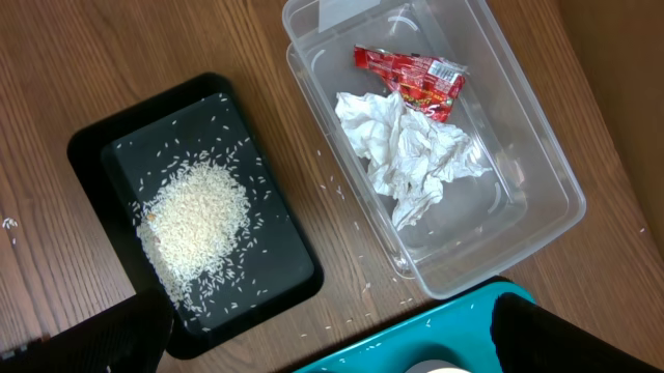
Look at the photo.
Q1. What's the camera's distance to the point at 174,159?
A1. about 394 mm

Q2. Where along the depth axis is the point at 607,192, counting from the camera?
A2. about 447 mm

Q3. What distance separates the point at 387,188 from the point at 607,192?
A3. about 309 mm

